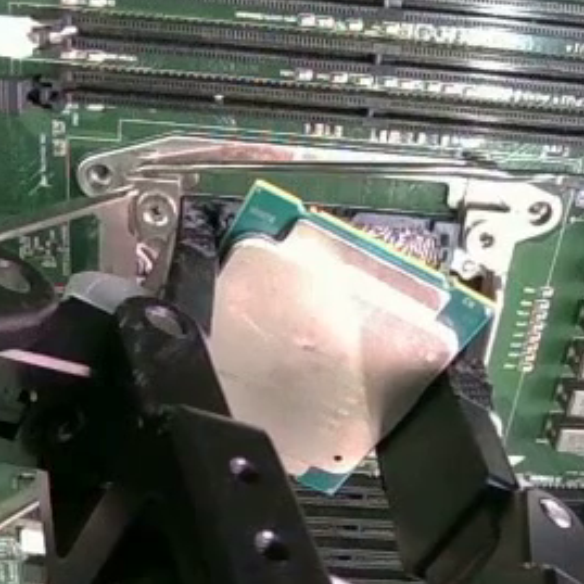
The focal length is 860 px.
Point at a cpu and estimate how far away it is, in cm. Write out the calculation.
Pixel: (328, 324)
Edges: (216, 295), (415, 401)
Apparent span = sqrt((415 - 216)**2 + (401 - 295)**2) = 225 px
Actual span ~ 3.9 cm
Depth = focal length * actual span / apparent span = 860 * 3.9 / 225 = 14.9 cm
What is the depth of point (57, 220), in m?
0.158
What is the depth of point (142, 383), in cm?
10.2
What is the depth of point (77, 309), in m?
0.117
